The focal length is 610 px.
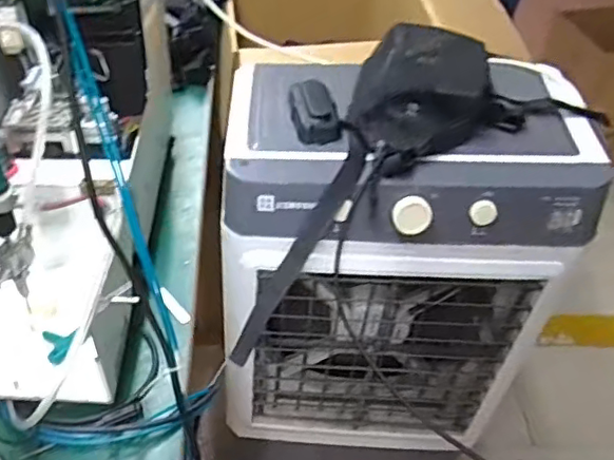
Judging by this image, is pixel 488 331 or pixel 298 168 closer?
pixel 298 168

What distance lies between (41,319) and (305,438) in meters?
0.518

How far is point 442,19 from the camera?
1199 mm

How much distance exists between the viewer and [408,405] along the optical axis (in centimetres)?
94.2

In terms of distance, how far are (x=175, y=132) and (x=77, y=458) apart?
1.876 feet

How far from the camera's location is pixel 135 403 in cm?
60.0

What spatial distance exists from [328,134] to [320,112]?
0.027m

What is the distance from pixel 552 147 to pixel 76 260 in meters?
0.545

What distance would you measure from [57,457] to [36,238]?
244 millimetres

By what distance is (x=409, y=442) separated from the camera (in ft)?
3.240

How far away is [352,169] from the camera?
0.697 meters

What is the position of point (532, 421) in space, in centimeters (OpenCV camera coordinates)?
(46.9, 41.6, 135.2)

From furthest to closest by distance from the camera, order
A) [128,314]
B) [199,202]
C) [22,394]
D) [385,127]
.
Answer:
1. [199,202]
2. [385,127]
3. [128,314]
4. [22,394]

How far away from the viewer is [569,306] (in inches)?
75.84

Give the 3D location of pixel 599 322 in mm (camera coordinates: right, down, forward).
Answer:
(705, 244, 1645)

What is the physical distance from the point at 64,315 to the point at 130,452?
18.9 centimetres

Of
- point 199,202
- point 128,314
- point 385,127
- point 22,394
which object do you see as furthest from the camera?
point 199,202

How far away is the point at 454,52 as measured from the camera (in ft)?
2.678

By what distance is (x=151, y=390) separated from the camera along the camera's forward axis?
2.010 feet

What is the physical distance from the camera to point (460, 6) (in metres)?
1.204

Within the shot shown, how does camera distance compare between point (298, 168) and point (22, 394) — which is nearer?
point (22, 394)

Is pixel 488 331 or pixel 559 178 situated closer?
pixel 559 178

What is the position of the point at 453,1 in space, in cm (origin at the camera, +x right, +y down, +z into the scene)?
(23.7, -38.4, 120.8)
